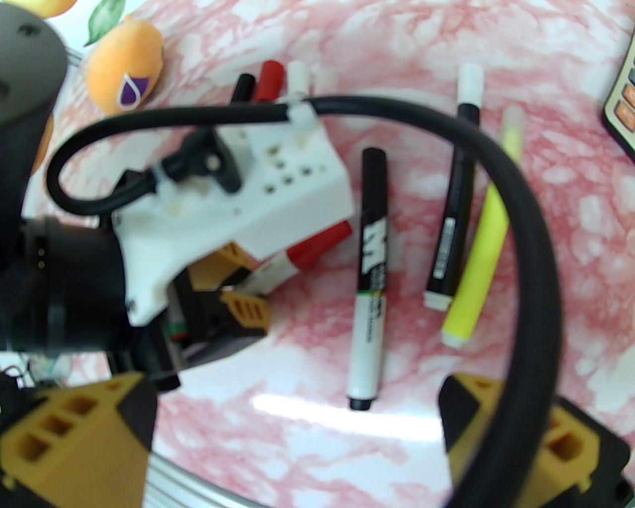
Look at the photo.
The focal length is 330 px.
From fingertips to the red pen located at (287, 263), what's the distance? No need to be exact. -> Approximately 11 cm.
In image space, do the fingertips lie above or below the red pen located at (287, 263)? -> In the frame, the fingertips are below the red pen located at (287, 263).
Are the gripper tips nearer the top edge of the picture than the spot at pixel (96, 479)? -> Yes.
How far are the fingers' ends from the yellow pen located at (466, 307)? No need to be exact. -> About 10 cm from the yellow pen located at (466, 307).
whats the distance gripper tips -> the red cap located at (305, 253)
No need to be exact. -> Approximately 10 cm.
